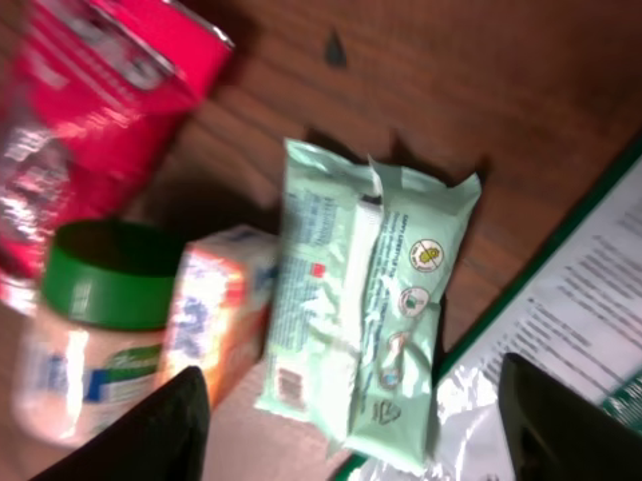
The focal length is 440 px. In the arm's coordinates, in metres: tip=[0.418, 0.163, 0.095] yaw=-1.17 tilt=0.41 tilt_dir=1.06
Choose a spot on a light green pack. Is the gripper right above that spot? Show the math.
Light green pack: pixel (367, 314)
Where the gripper would land: (397, 304)
Error right in the image ≈ -0.013 m
Error up in the image ≈ -0.005 m
Image right, in the arm's axes = (cos(yaw), sin(yaw)) = (cos(-1.17), sin(-1.17)) = (0.390, -0.921)
Image up, in the arm's axes = (-sin(yaw), cos(yaw)) = (0.921, 0.390)
Move = error right * image right + error up * image up = -0.013 * (0.390, -0.921) + (-0.005) * (0.921, 0.390) = (-0.010, 0.010) m
Target = tip + move = (0.418, 0.163) + (-0.010, 0.010) = (0.408, 0.173) m
Distance to move = sqrt((-0.010)^2 + 0.010^2) = 0.014 m
Lined up (within 0.02 m)? 0.014 < 0.02, so yes
